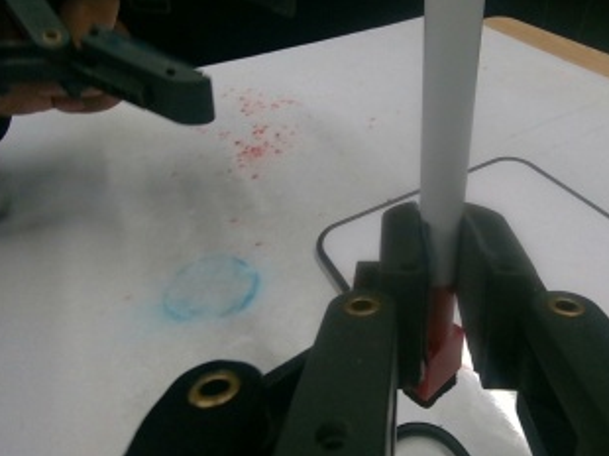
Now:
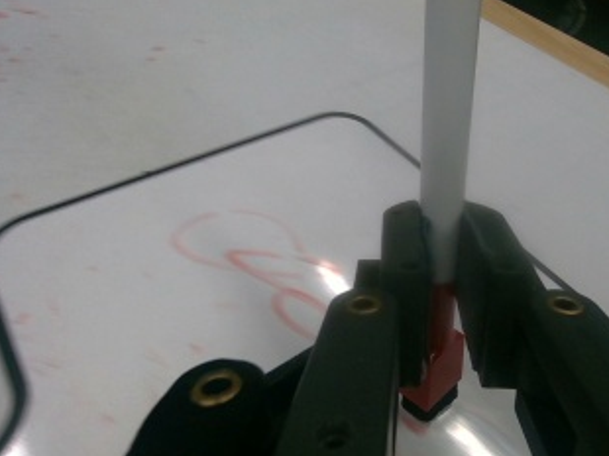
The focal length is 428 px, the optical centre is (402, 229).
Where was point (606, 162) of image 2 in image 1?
out of view
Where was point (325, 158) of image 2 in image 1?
[504, 188]
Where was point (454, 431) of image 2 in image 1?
out of view
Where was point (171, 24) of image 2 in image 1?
[376, 101]
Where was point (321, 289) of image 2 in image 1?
hidden
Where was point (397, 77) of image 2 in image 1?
[544, 129]
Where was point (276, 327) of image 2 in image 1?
hidden
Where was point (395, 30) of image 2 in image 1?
[535, 93]
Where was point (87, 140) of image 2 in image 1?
[349, 181]
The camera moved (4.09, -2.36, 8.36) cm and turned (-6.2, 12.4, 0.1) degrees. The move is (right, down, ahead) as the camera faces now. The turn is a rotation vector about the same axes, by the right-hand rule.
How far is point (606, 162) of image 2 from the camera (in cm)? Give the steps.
Match in image 1: out of view, so can't triangulate
Depth ≈ 23.0 cm
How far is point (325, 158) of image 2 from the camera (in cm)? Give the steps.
Match in image 1: (504, 188)
Lens distortion: small
Corrected for the turn = (504, 188) rotated by (6.2, -12.4, -0.1) degrees = (410, 142)
Disparity in x = 410 - 325 = 85 px
Pixels from centre = 410 - 402 = 8 px
Depth = (focal length × move right - pixels from centre × move ahead) / disparity = (428 × 4.09 - 8 × 8.36) / 85 = (1750.52 - 66.88) / 85 = 1683.64 / 85 = 19.8 cm
